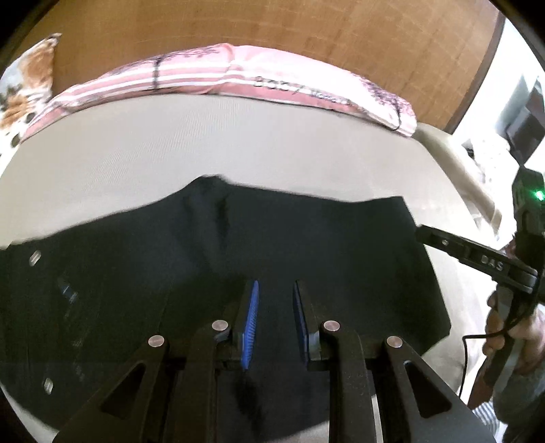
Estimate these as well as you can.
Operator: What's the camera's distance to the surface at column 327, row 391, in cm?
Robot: Roughly 12.8 cm.
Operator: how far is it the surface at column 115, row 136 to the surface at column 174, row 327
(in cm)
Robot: Somewhere around 28.3 cm.
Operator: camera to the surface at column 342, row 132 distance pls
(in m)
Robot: Roughly 0.367 m from the viewpoint.
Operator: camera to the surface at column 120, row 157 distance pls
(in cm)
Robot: About 20.7 cm from the camera.
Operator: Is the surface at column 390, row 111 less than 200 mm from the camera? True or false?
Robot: false
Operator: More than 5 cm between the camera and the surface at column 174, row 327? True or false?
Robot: true
